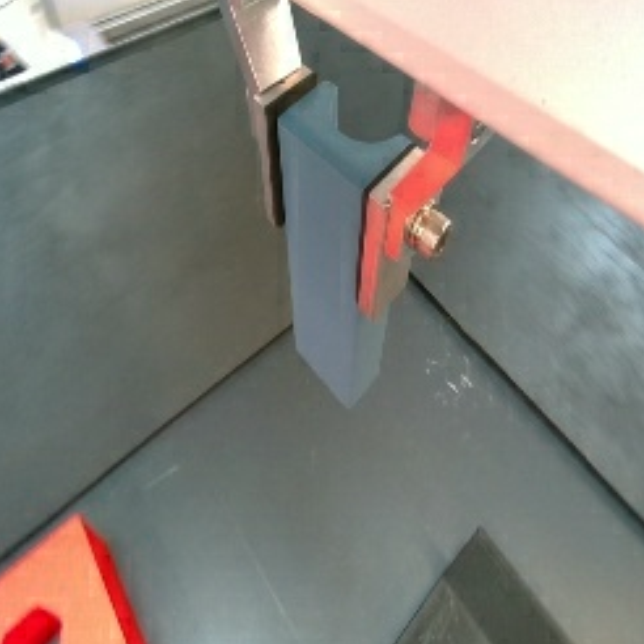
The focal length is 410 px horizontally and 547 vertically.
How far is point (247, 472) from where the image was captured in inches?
13.05

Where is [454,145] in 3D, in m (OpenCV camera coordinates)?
(0.031, -0.031, 0.097)

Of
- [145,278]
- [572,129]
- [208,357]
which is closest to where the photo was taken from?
[572,129]

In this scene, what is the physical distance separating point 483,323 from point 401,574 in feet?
0.625

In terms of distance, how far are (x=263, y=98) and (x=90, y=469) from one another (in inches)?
11.07

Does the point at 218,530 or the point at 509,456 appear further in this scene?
the point at 509,456

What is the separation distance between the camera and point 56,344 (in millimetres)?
291

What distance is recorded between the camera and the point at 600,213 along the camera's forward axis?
35.0 centimetres

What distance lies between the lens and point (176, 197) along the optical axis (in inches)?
12.96

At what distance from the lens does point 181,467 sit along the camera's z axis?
329mm

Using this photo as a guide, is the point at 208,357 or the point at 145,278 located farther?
the point at 208,357

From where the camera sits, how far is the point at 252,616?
28.4 centimetres

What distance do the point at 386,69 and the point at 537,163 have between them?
0.546 feet

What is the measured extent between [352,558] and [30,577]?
0.694 feet

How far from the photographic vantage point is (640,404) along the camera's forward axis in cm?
33.0

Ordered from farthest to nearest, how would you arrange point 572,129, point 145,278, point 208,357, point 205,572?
point 208,357
point 145,278
point 205,572
point 572,129

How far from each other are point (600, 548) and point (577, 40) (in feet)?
1.175

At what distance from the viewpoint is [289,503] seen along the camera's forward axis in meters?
0.322

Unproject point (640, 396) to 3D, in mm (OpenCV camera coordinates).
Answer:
(254, 45, 330)

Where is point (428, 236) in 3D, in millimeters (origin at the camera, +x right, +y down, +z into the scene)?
(28, -17, 110)

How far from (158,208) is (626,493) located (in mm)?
413

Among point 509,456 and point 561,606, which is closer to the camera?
point 561,606

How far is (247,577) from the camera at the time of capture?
11.65 inches
